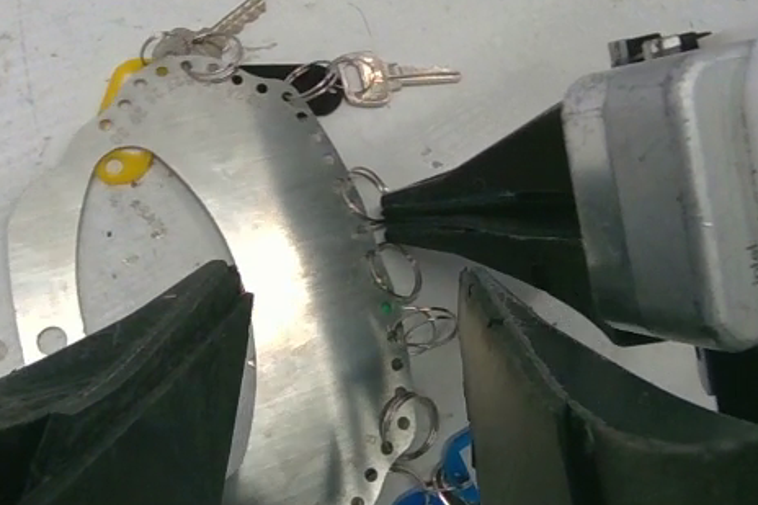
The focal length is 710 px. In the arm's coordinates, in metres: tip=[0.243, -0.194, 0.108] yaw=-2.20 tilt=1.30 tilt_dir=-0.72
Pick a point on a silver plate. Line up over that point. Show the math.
Silver plate: at (234, 131)
Spot straight below the gripper: (271, 357)
Error right in the image ≈ -0.019 m
Error up in the image ≈ 0.080 m
Image right, in the arm's axes = (cos(yaw), sin(yaw)) = (cos(-2.20), sin(-2.20)) = (-0.589, -0.808)
Image up, in the arm's axes = (-sin(yaw), cos(yaw)) = (0.808, -0.589)
Move = error right · image right + error up · image up = -0.019 · (-0.589, -0.808) + 0.080 · (0.808, -0.589) = (0.076, -0.032) m
Goal = tip + move = (0.243, -0.194) + (0.076, -0.032) = (0.319, -0.226) m
Length of the move = √(0.076² + (-0.032)²) = 0.082 m
Lined up before moving (within 0.02 m)? 0.082 ≥ 0.02, so no
